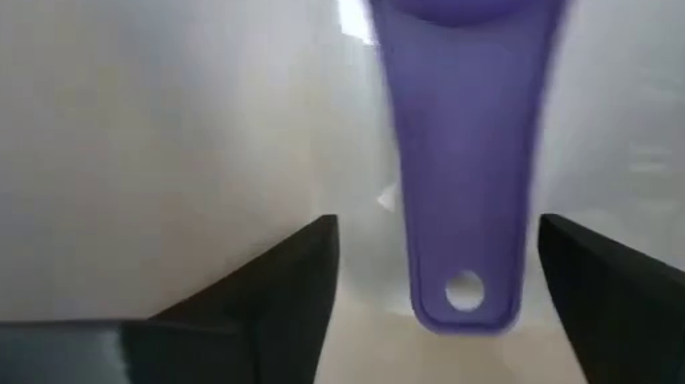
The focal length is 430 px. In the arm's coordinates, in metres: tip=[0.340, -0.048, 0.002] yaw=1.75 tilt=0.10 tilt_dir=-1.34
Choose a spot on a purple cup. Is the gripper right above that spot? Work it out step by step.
Purple cup: at (464, 116)
Spot straight below the gripper: (438, 231)
Gap right in the image ≈ 0.005 m
Gap up in the image ≈ 0.032 m
Image right, in the arm's axes = (cos(yaw), sin(yaw)) = (cos(1.75), sin(1.75)) = (-0.178, 0.984)
Image up, in the arm's axes = (-sin(yaw), cos(yaw)) = (-0.984, -0.178)
Move = gap right · image right + gap up · image up = 0.005 · (-0.178, 0.984) + 0.032 · (-0.984, -0.178) = (-0.032, -0.001) m
Goal = tip + move = (0.340, -0.048) + (-0.032, -0.001) = (0.308, -0.049) m
Distance to move = √((-0.032)² + (-0.001)²) = 0.032 m
Lined up (within 0.02 m)? 0.032 ≥ 0.02, so no
